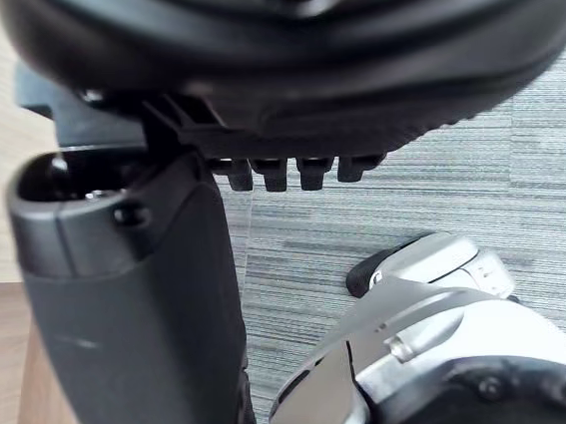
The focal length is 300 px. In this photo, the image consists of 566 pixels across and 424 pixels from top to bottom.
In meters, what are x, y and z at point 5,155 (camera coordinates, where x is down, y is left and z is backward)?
(-0.054, 0.266, -0.287)

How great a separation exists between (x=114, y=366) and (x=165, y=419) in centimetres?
1.6

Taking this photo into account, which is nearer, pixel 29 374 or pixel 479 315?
pixel 479 315

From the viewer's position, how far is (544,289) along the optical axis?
501 mm

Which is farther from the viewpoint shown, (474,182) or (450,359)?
(474,182)

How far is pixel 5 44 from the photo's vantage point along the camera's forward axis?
283mm

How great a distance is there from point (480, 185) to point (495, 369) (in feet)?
1.854

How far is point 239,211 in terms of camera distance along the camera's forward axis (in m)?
0.645

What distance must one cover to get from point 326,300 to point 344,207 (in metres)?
0.187

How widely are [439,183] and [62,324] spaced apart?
2.002 ft

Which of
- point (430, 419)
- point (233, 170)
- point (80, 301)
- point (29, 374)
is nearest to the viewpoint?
point (80, 301)

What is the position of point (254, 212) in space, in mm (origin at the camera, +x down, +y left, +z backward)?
(3, 62, -636)

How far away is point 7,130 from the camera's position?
28.7 centimetres

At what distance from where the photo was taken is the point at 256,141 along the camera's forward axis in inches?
2.84

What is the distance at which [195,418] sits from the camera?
0.059 metres

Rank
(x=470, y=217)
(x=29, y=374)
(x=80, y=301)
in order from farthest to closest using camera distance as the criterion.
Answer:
(x=29, y=374), (x=470, y=217), (x=80, y=301)

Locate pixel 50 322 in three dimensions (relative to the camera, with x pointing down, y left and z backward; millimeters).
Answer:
(18, 38, -48)

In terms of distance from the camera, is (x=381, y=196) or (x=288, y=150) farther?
(x=381, y=196)

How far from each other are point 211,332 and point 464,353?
0.066m

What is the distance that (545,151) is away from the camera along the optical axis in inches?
20.74

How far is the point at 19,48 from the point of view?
47mm

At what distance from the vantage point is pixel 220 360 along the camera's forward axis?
0.066 meters

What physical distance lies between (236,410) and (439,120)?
0.083m
